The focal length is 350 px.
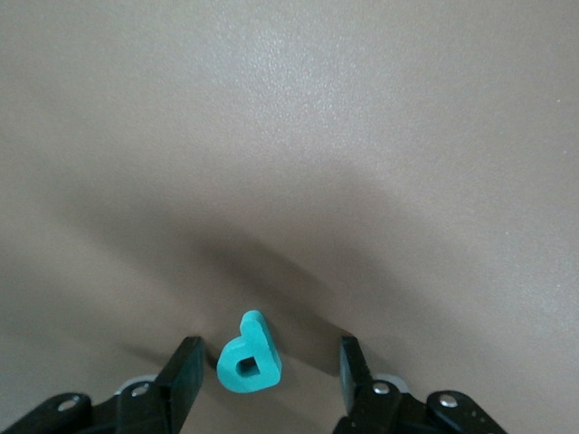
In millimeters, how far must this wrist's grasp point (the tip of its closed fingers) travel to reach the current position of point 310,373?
22

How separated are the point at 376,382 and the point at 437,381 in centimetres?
5.7

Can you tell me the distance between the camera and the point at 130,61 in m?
0.13

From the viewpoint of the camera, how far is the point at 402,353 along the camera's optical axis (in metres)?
0.15

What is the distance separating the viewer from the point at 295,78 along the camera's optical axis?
5.18 inches

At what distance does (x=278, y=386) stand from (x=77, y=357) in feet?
0.29

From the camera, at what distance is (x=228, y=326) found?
0.492ft

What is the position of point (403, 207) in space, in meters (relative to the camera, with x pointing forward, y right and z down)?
(0.140, 0.044, -0.005)

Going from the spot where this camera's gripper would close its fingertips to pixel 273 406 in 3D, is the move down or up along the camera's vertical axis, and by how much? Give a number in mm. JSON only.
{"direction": "down", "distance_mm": 21}

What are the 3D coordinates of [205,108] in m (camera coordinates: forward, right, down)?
(0.134, -0.033, -0.043)

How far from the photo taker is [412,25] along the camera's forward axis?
0.13 m

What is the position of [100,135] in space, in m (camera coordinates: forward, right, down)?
(0.136, -0.075, -0.034)

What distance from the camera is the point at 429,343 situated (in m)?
0.15

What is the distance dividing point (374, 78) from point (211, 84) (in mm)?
62

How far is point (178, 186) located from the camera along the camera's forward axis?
5.49 inches

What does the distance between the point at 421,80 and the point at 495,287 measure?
0.296 ft

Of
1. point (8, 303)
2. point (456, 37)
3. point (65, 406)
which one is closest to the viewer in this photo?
point (65, 406)

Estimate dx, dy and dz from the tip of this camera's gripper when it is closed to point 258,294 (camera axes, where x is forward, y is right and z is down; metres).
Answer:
(-0.017, -0.004, -0.031)

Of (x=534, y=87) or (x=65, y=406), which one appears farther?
(x=534, y=87)

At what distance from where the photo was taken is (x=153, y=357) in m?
0.15

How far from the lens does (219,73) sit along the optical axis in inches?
5.18

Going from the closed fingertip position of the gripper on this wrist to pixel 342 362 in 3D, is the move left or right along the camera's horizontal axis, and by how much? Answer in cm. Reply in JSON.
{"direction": "right", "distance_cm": 3.1}

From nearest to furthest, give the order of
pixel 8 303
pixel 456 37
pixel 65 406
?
pixel 65 406
pixel 456 37
pixel 8 303

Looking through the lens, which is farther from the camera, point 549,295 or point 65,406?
point 549,295

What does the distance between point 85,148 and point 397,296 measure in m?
0.14

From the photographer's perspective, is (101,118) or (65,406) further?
(101,118)

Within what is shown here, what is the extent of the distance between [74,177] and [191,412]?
0.11 metres
